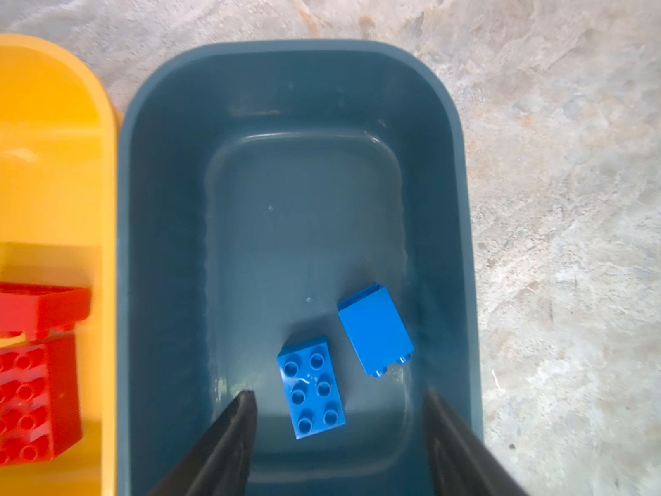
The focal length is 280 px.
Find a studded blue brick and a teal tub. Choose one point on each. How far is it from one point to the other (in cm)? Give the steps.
Studded blue brick: pixel (311, 388), depth ~ 17.0 cm
Teal tub: pixel (289, 86), depth ~ 15.5 cm
Offset in the image plane ~ 16.5 cm
Depth offset = 17.0 - 15.5 = 1.5 cm
Total distance = sqrt(offset in the image plane**2 + depth offset**2) = sqrt(16.5**2 + 1.5**2) = 16.6 cm
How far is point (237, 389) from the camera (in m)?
0.187
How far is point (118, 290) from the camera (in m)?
0.126
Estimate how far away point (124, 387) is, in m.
0.123
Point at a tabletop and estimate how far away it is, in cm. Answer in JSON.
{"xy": [607, 214], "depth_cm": 20.5}
